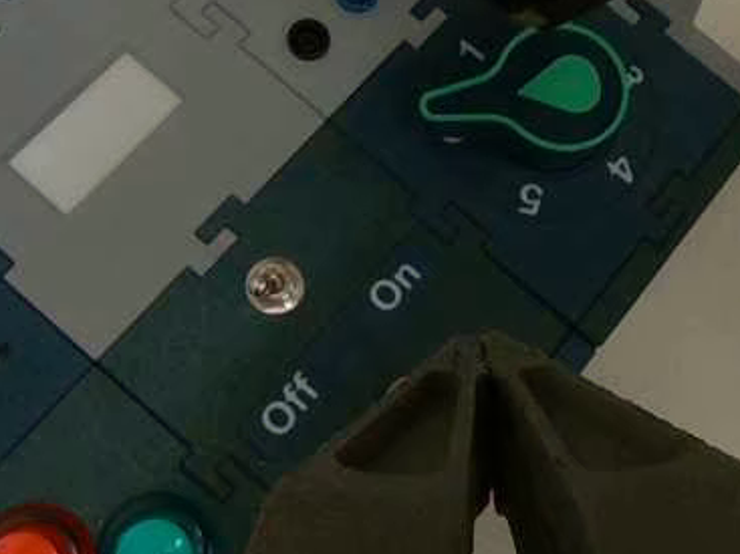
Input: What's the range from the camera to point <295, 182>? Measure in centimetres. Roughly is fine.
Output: 27 cm
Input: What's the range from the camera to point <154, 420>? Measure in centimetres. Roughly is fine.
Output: 25 cm
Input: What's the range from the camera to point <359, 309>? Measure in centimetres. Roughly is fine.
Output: 26 cm
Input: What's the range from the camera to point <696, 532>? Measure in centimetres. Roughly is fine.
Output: 8 cm
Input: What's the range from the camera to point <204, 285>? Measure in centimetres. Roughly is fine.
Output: 26 cm
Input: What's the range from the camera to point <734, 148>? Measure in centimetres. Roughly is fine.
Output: 28 cm
